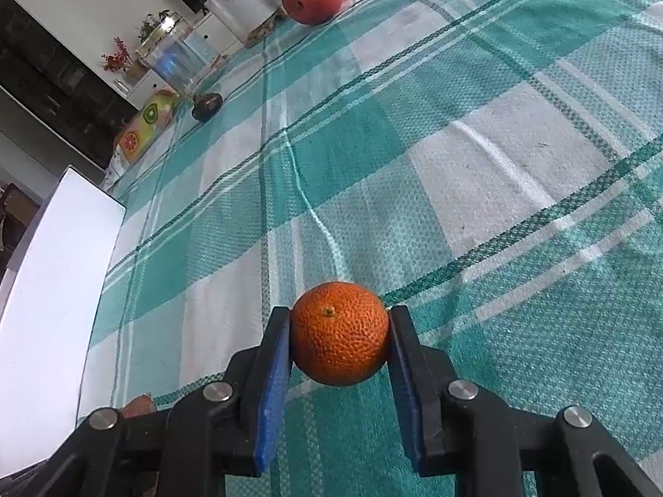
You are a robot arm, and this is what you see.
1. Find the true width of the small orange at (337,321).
Approx. 27 millimetres.
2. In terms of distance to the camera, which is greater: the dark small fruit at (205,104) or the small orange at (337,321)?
The dark small fruit.
